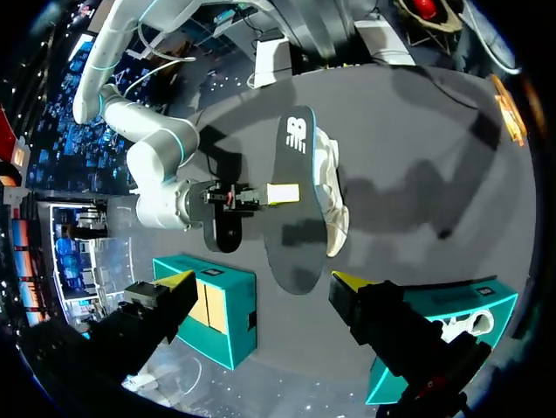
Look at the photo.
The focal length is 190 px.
<question>How far is it from the surface at (201, 255) over to the surface at (157, 236)?</question>
<answer>Around 34.9 cm</answer>
<question>How far do you reckon the surface at (341, 142) is from the insole @ (291, 210)?</question>
<answer>Around 28.8 cm</answer>
<question>What distance separates the surface at (157, 236) from the camera?</question>
<answer>Around 77.1 cm</answer>
<question>Let me know the depth of the insole @ (291, 210).</question>
<answer>Around 24.1 cm</answer>
<question>Which sits closer to the camera, the surface at (201, 255) or the surface at (346, 174), in this frame?</question>
<answer>The surface at (346, 174)</answer>
<question>Work out whether the surface at (120, 226) or the surface at (341, 142) is the more distant one.</question>
<answer>The surface at (120, 226)</answer>
